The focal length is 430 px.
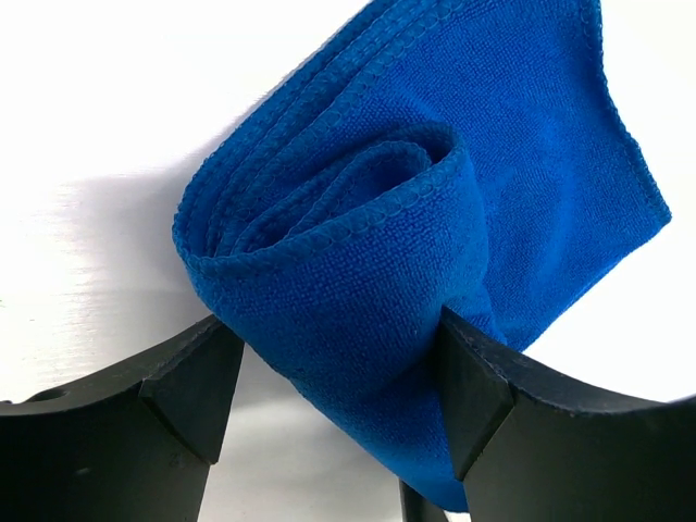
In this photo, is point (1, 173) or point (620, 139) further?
point (620, 139)

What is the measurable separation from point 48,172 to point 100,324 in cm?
4.8

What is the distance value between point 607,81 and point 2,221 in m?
0.207

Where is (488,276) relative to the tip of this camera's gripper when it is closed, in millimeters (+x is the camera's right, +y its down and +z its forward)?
(61, -12, 20)

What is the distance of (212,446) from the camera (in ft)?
0.377

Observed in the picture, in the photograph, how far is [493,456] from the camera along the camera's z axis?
82 mm

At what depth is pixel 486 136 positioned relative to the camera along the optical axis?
15.5 cm

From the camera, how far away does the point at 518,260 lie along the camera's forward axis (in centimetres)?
17.3

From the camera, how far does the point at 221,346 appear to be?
0.123 metres

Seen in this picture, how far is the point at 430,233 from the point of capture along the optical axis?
109 mm

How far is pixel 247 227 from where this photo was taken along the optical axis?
0.122 metres

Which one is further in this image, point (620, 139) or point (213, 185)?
point (620, 139)

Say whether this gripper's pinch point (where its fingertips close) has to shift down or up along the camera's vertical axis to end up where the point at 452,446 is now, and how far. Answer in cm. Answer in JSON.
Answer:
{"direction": "down", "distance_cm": 3.3}

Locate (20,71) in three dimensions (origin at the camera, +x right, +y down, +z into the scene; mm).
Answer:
(-81, -48, 103)

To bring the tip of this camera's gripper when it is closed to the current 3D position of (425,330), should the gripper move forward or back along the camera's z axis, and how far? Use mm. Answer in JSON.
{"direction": "back", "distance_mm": 30}

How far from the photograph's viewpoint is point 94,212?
12.1 centimetres

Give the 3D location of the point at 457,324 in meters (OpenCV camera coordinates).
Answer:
(0.030, 0.016, 0.120)

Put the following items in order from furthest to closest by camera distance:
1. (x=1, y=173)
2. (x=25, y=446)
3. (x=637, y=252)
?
(x=637, y=252) → (x=1, y=173) → (x=25, y=446)

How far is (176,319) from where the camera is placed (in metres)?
0.143

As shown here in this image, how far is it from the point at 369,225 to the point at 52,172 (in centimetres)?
8.7

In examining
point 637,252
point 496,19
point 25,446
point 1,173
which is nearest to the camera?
point 25,446

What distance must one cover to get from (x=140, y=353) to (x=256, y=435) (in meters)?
0.092

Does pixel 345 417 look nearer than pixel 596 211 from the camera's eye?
Yes

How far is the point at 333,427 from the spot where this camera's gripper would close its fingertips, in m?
0.069

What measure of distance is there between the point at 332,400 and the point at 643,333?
0.227 m

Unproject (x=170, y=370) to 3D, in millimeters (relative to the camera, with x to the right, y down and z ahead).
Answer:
(-38, 22, 89)

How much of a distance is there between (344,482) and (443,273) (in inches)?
5.52
